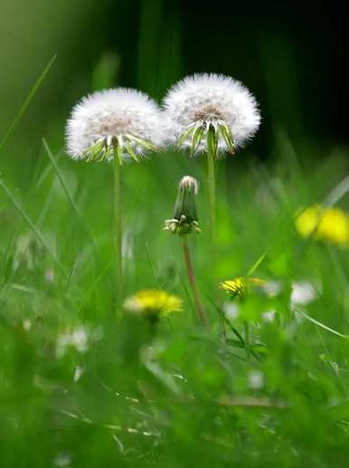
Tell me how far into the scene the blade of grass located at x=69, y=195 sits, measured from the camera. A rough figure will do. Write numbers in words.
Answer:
six hundred eighty millimetres
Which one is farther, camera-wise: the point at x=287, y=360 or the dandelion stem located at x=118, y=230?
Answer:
the dandelion stem located at x=118, y=230
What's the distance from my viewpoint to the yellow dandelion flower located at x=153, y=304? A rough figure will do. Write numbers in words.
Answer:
five hundred eighty-six millimetres
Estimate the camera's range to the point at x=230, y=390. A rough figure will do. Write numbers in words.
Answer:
five hundred forty-three millimetres
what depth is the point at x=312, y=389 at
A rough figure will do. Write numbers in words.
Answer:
five hundred fifty-seven millimetres
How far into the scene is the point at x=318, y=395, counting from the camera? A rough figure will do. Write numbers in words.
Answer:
five hundred fifty-seven millimetres
